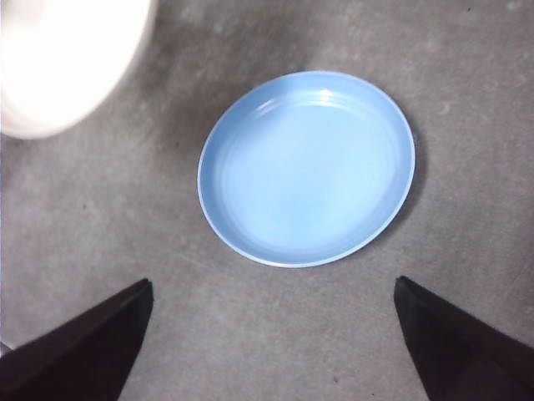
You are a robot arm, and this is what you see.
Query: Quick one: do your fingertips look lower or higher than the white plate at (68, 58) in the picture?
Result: In the picture, the fingertips appear lower than the white plate at (68, 58).
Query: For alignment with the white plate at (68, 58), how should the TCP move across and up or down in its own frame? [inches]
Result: The gripper should go 6.6 inches left and 2.7 inches up.
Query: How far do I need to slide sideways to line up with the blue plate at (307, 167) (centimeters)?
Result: Maybe 3.2 centimeters right.
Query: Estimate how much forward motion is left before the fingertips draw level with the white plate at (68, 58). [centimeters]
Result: Approximately 22.3 centimeters.
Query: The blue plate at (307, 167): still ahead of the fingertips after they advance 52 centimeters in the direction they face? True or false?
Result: false
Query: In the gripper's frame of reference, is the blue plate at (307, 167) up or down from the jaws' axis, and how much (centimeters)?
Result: The up/down move of the end effector in its own frame that lines it up with the blue plate at (307, 167) is 3.0 centimeters down.
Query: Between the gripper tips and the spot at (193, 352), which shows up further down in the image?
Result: In the image, the spot at (193, 352) appears further down.
